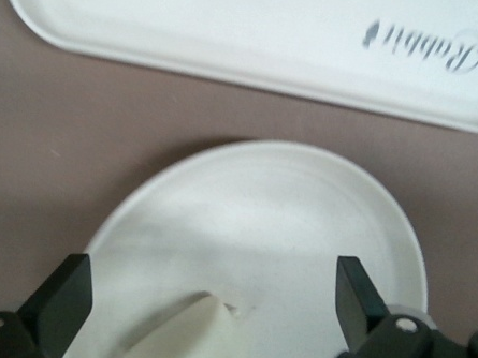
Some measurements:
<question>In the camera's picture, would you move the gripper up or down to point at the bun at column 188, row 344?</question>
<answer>For the jaws to point directly at the bun at column 188, row 344, the camera frame direction is down.</answer>
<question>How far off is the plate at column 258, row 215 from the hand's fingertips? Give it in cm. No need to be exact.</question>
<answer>Distance from the claw tips to the plate at column 258, row 215 is estimated at 8cm.</answer>
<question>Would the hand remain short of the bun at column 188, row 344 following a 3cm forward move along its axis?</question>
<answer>Yes.</answer>
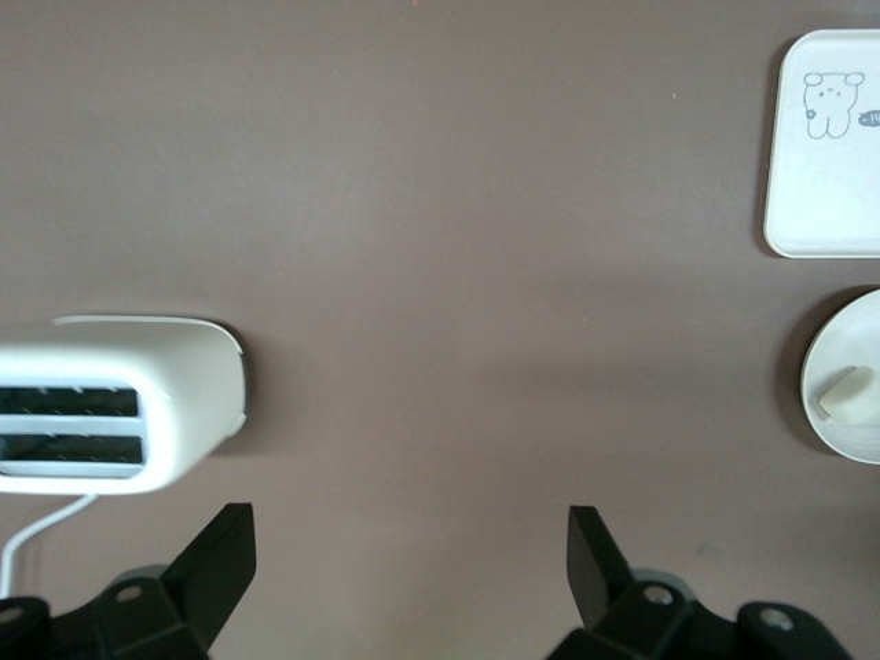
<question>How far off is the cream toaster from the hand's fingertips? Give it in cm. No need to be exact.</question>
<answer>Distance from the claw tips to the cream toaster is estimated at 41cm.</answer>
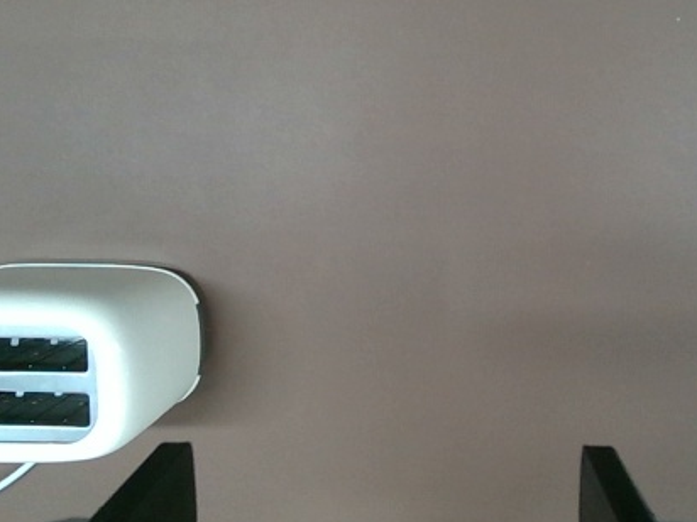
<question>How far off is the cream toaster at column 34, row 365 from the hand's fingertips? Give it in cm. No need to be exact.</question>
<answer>Distance from the claw tips to the cream toaster at column 34, row 365 is estimated at 45cm.</answer>
